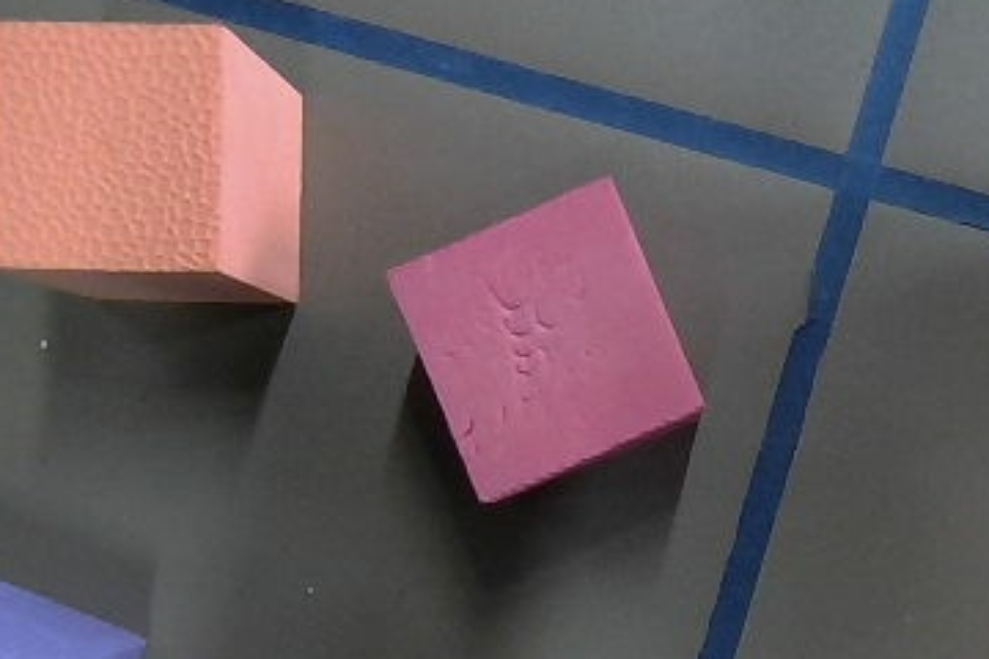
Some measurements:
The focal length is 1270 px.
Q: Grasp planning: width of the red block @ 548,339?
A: approximately 0.060 m
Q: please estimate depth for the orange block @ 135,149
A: approximately 0.309 m
